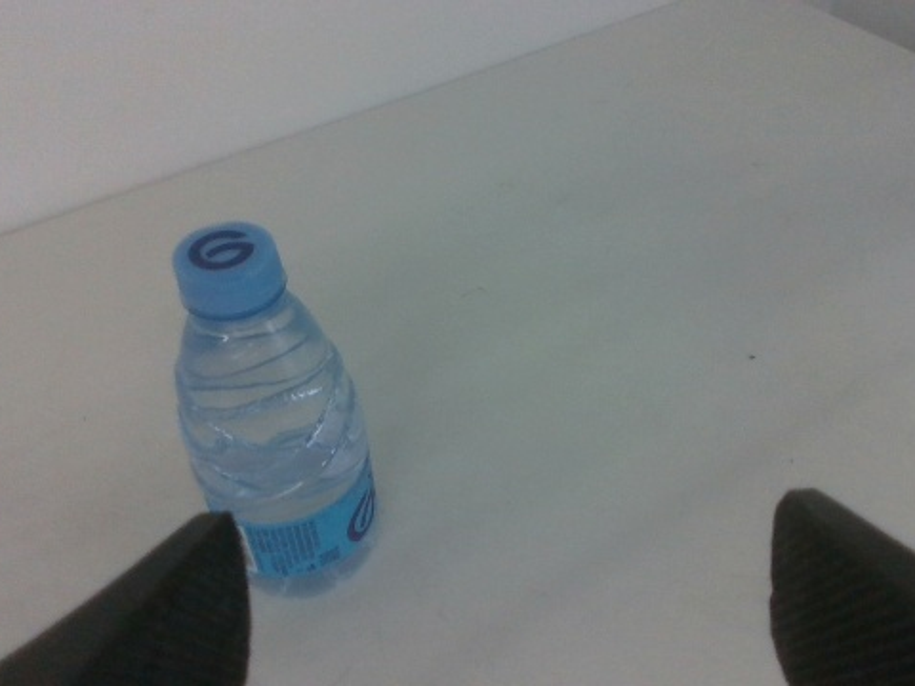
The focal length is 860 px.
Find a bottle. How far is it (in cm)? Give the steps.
Pixel: (267, 399)
Opposite edges: (181, 431), (352, 384)
Span in pixels = sqrt((352 - 181)**2 + (431 - 384)**2) = 177 px
Actual span ~ 6.0 cm
Distance from the camera = focal length * actual span / span in pixels = 860 * 6.0 / 177 = 29.2 cm
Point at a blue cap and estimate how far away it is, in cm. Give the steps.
Pixel: (225, 258)
Opposite edges: (177, 284), (279, 258)
Span in pixels = sqrt((279 - 177)**2 + (284 - 258)**2) = 105 px
Actual span ~ 3.1 cm
Distance from the camera = focal length * actual span / span in pixels = 860 * 3.1 / 105 = 25.4 cm
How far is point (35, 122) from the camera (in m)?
0.508
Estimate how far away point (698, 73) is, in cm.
72.5
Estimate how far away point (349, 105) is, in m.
0.619
